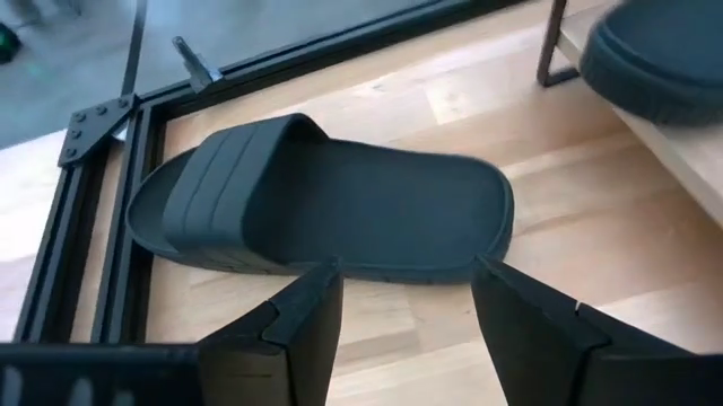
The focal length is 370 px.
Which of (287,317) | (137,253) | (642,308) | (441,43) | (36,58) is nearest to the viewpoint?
(287,317)

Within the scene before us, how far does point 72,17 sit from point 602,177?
3172 mm

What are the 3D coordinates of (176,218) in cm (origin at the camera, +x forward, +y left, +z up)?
(20.7, 10.7, -0.6)

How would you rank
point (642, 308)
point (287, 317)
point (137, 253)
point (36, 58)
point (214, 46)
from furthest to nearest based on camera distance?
point (36, 58) > point (214, 46) > point (137, 253) > point (642, 308) > point (287, 317)

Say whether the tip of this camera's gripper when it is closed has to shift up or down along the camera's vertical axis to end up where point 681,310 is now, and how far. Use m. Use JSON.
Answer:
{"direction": "down", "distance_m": 0.034}

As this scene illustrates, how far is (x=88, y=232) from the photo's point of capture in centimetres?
28.8

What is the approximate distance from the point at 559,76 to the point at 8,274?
45.9 centimetres

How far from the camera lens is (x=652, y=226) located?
0.209 m

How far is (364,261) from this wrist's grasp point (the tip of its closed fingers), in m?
0.100

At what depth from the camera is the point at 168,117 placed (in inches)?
13.18

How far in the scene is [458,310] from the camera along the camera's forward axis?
0.212m

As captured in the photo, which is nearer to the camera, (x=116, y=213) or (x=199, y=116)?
(x=116, y=213)

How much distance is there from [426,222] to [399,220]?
1.6 cm

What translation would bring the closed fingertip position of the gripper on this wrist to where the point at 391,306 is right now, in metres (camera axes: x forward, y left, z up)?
(0.111, -0.006, -0.041)

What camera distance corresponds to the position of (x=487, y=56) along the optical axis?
29.8 cm

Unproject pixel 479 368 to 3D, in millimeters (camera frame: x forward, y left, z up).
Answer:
(197, -62, -87)

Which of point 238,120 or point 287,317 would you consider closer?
point 287,317

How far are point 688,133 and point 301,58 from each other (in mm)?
274

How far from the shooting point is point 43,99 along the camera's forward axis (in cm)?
196.1

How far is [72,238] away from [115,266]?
6.0 cm

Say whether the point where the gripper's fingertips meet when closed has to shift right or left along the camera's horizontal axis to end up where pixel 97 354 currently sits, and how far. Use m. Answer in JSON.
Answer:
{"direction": "left", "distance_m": 0.036}

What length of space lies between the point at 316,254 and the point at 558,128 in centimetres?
18.7

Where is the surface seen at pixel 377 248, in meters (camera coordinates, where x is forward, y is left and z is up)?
(0.210, -0.007, -0.024)

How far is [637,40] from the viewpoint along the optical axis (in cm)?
17.3

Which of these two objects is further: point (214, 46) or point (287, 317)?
point (214, 46)

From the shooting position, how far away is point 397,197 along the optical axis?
22.3 centimetres

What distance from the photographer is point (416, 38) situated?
0.323 m
